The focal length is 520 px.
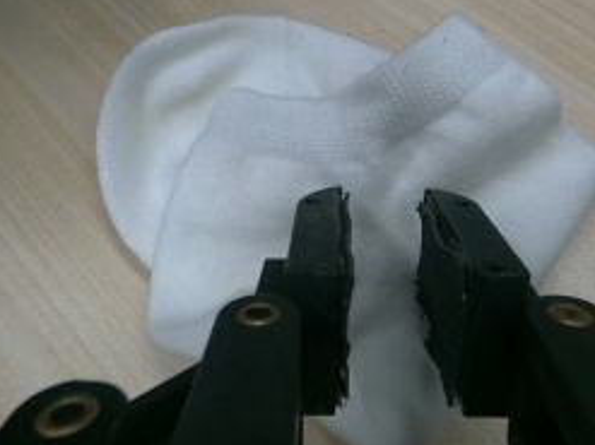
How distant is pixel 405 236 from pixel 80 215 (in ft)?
0.26

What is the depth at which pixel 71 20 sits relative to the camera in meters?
0.15

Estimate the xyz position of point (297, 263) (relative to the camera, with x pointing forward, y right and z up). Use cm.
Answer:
(7.4, 0.0, -0.6)

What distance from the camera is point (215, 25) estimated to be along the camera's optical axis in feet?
0.44

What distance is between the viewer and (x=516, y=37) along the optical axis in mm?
134

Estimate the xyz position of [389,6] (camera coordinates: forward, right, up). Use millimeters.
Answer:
(141, 25, 60)

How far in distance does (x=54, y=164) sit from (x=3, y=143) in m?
0.02

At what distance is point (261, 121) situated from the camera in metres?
0.11

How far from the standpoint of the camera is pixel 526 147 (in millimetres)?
95

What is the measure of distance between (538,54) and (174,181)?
0.324 ft

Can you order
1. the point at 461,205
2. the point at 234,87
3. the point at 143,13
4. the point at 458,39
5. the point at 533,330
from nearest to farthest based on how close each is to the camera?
the point at 533,330 < the point at 461,205 < the point at 458,39 < the point at 234,87 < the point at 143,13

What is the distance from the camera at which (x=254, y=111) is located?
0.374 ft

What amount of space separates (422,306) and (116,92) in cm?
9.1

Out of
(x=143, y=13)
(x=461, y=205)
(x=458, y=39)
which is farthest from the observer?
(x=143, y=13)

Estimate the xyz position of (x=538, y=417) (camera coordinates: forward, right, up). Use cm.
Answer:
(6.4, 3.0, -2.4)

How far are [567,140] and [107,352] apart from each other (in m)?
0.10

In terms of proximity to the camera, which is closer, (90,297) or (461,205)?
(461,205)

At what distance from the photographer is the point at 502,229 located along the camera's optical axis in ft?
0.31

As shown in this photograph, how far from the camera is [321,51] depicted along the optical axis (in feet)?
0.43

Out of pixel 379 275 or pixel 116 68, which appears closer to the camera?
pixel 379 275

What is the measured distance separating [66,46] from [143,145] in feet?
0.14

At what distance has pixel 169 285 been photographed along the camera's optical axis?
4.20 inches

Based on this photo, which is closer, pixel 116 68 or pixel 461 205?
pixel 461 205
